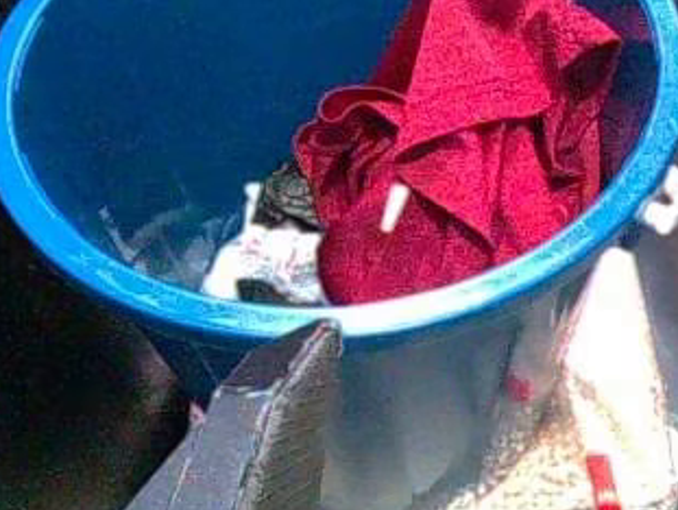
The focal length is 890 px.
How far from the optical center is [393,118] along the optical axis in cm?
45.9

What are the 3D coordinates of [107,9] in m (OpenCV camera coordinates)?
(-0.117, -0.126, 0.478)

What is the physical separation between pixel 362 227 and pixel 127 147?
148 millimetres

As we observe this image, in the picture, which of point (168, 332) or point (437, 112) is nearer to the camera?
point (168, 332)

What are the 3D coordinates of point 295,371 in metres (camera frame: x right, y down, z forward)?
(-0.004, 0.012, 0.096)

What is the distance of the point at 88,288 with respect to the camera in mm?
330

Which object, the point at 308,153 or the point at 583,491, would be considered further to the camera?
the point at 583,491

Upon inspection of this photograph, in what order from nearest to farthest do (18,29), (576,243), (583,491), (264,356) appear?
(264,356), (576,243), (18,29), (583,491)

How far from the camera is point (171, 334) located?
321 mm

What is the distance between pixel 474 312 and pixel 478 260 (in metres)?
0.125

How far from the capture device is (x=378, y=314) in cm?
30.1

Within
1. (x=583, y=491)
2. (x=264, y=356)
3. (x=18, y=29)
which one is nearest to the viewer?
(x=264, y=356)

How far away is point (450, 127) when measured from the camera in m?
0.438

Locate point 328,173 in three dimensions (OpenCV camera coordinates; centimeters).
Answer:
(-0.5, -4.3, 48.1)

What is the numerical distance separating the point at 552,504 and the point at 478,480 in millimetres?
51

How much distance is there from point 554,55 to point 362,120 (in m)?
0.104

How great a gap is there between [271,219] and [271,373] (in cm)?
54.5

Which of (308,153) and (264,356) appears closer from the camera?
(264,356)

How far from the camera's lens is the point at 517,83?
18.14 inches

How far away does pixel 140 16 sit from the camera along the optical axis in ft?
1.641

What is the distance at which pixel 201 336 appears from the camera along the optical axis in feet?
1.028

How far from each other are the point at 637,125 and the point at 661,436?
11.35 inches

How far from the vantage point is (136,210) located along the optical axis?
21.12 inches
